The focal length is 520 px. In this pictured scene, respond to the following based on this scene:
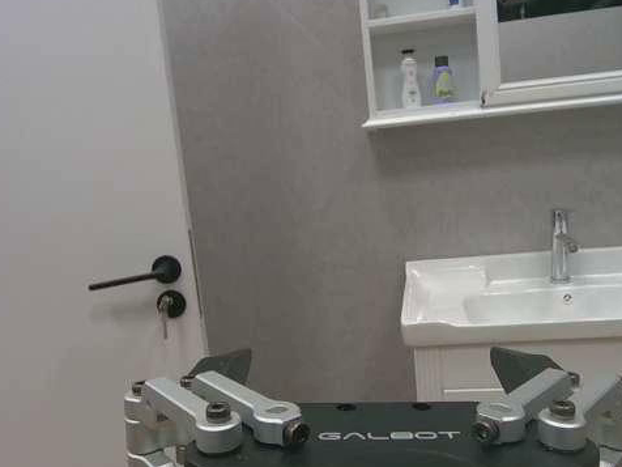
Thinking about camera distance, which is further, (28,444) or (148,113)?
(28,444)

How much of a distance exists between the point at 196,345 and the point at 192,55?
0.865 m

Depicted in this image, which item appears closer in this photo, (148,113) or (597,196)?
(148,113)

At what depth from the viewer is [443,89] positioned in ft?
4.094

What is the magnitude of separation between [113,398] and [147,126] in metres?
0.490

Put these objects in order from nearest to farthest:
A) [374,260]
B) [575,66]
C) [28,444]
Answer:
1. [28,444]
2. [575,66]
3. [374,260]

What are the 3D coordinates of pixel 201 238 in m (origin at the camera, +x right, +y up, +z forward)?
(-0.275, -0.014, 1.324)

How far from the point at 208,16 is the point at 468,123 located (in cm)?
76.1

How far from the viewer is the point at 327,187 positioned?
1414 millimetres

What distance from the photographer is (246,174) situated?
57.34 inches

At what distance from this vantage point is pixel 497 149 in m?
1.306

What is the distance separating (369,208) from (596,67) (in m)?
0.650

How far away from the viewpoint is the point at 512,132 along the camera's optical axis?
1.293 meters

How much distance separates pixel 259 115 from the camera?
56.16 inches

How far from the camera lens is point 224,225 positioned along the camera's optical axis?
149.0 centimetres

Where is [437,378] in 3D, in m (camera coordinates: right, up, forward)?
(0.242, -0.279, 0.963)

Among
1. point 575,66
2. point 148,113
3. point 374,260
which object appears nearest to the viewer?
point 148,113

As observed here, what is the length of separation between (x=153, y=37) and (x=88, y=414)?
2.263 ft

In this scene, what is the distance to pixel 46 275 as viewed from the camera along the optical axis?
947mm

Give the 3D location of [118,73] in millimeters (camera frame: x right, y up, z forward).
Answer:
(-329, 273, 900)

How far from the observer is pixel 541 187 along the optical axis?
1.295 metres

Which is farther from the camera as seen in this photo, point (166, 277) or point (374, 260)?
point (374, 260)

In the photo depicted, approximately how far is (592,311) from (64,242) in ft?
3.795
